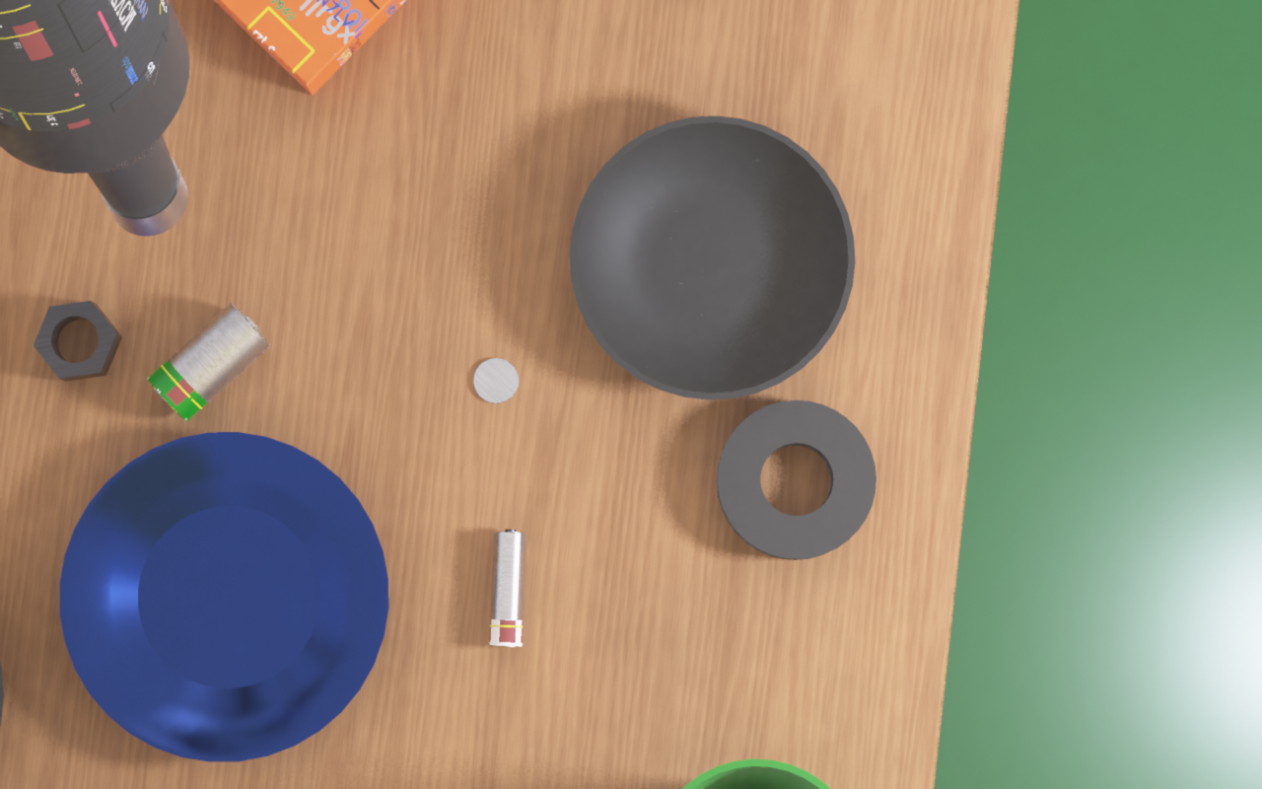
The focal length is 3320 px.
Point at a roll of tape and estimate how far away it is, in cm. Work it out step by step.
Pixel: (840, 462)
Opposite edges: (717, 480), (876, 480)
Size in pixels = 876 - 717 = 159 px
Actual size ~ 6.9 cm
Distance = focal length * actual size / size in pixels = 3320 * 6.9 / 159 = 144.1 cm
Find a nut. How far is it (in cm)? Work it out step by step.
Pixel: (54, 328)
Opposite edges: (62, 378), (93, 303)
Size in pixels = sqrt((93 - 62)**2 + (378 - 303)**2) = 81 px
Actual size ~ 3.6 cm
Distance = focal length * actual size / size in pixels = 3320 * 3.6 / 81 = 147.6 cm
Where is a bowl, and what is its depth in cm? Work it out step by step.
Pixel: (712, 257)
Opposite edges: (584, 194), (839, 321)
Size in pixels = sqrt((839 - 584)**2 + (321 - 194)**2) = 285 px
Actual size ~ 12.5 cm
Distance = focal length * actual size / size in pixels = 3320 * 12.5 / 285 = 145.6 cm
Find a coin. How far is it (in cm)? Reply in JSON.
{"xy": [496, 381], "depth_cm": 147.4}
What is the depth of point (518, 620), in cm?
145.6
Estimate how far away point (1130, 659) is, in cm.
209.0
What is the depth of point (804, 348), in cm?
145.4
